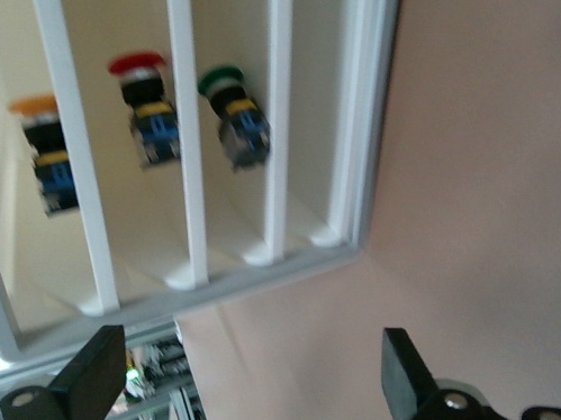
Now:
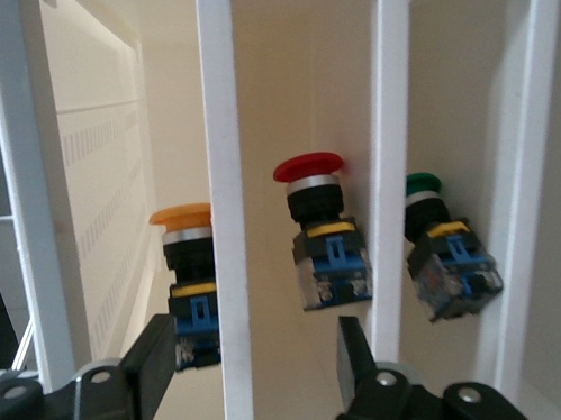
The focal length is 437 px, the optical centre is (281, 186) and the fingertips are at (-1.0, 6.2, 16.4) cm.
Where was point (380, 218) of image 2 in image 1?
[181, 106]
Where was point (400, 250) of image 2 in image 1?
[197, 127]
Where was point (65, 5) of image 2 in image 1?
out of view
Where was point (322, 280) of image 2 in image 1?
[149, 146]
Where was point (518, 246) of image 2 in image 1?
[278, 115]
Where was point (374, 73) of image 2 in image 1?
out of view
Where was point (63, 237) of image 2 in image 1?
out of view
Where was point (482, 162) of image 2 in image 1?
[263, 58]
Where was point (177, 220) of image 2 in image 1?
[30, 107]
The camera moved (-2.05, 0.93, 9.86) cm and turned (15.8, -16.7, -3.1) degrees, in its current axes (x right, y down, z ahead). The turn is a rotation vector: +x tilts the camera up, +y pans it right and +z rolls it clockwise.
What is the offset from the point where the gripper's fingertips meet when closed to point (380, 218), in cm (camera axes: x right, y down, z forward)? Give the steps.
In image 1: (181, 106)
Lens distortion: small
Corrected for the turn = (181, 106) rotated by (-15.8, 16.7, 3.1) degrees = (312, 227)
Disparity in x = 312 - 380 = -68 px
Pixels from centre = 312 - 281 = 31 px
Depth = (focal length × move right - pixels from centre × move ahead) / disparity = (437 × (-2.05) - 31 × 9.86) / (-68) = (-895.85 - 305.66) / (-68) = -1201.51 / (-68) = 17.7 cm
Right of the camera = (x - centre x) × depth / focal length = (380 - 281) × 17.7 / 437 = 4.0 cm
Down from the camera = (y - centre y) × depth / focal length = (218 - 186) × 17.7 / 437 = 1.3 cm
From the fingertips = (right, down, depth) - fingertips = (4.0, 1.3, 17.7) - (-1.0, 6.2, 16.4) = (5.0, -4.9, 1.3) cm
Between the fingers? no
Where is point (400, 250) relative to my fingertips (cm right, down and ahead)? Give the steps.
In image 1: (197, 127)
Lens distortion: small
Corrected for the turn = (197, 127) rotated by (-15.8, 16.7, 3.1) degrees = (326, 248)
Disparity in x = 326 - 400 = -74 px
Pixels from centre = 326 - 281 = 45 px
Depth = (focal length × move right - pixels from centre × move ahead) / disparity = (437 × (-2.05) - 45 × 9.86) / (-74) = (-895.85 - 443.7) / (-74) = -1339.55 / (-74) = 18.1 cm
Right of the camera = (x - centre x) × depth / focal length = (400 - 281) × 18.1 / 437 = 4.9 cm
Down from the camera = (y - centre y) × depth / focal length = (250 - 186) × 18.1 / 437 = 2.7 cm
From the fingertips = (right, down, depth) - fingertips = (4.9, 2.7, 18.1) - (-1.0, 6.2, 16.4) = (5.9, -3.5, 1.7) cm
Between the fingers? no
